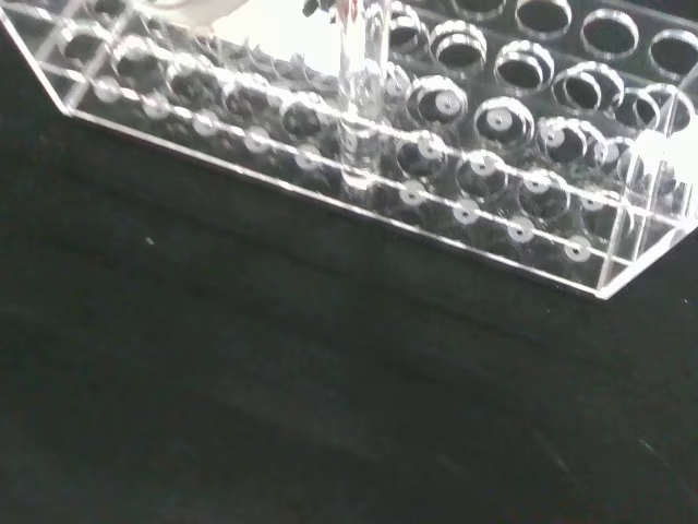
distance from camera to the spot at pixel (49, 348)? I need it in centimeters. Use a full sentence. The spot at pixel (49, 348) appears at a camera distance of 25.8 cm.
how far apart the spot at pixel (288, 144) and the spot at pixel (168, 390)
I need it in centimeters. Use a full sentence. The distance separating the spot at pixel (288, 144) and the spot at pixel (168, 390) is roughly 11.4 cm.
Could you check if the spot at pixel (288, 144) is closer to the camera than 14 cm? no
